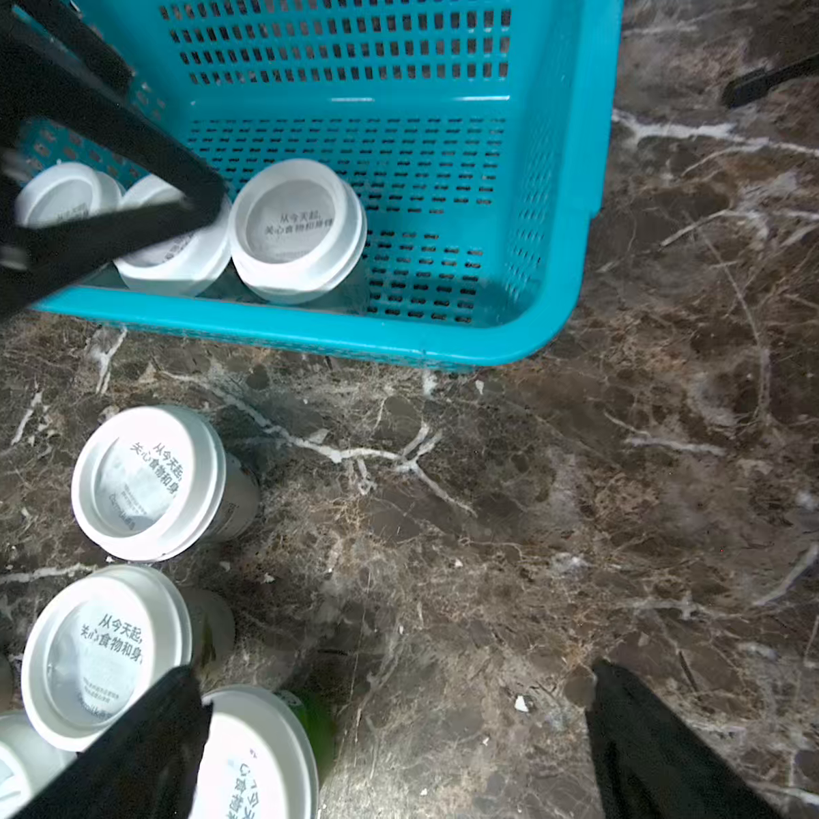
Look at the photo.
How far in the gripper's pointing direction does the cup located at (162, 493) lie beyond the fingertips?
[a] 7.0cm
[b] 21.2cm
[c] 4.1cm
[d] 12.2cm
[d] 12.2cm
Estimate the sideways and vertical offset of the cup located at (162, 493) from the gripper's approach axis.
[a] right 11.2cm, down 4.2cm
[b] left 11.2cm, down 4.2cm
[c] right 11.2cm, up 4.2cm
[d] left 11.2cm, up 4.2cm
[b] left 11.2cm, down 4.2cm
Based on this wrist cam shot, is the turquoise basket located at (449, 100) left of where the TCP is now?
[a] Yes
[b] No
[b] No
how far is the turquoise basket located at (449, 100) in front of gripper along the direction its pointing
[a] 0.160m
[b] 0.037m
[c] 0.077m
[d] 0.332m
[d] 0.332m
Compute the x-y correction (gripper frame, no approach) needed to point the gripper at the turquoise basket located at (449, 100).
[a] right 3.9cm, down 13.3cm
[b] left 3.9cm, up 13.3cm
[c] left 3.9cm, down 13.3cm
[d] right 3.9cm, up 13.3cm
[d] right 3.9cm, up 13.3cm
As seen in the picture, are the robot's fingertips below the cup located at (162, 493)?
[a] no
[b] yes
[b] yes
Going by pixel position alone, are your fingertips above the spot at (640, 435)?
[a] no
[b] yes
[a] no
